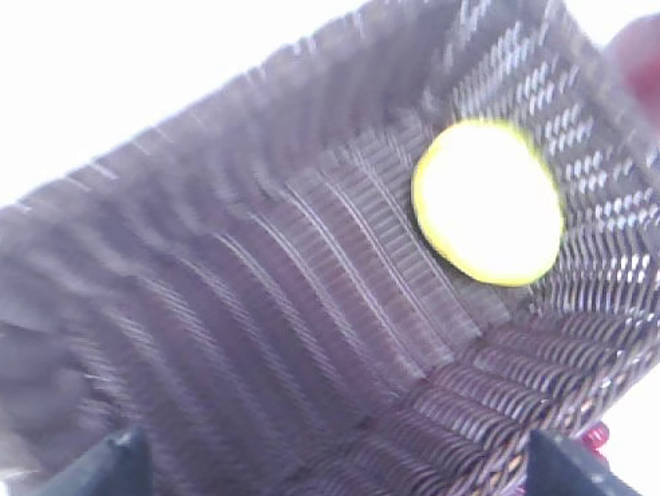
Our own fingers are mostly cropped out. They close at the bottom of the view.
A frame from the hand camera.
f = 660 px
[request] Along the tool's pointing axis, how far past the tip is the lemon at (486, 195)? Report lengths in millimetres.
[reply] 280mm
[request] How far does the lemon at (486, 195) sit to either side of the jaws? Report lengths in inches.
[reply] 3.6in right
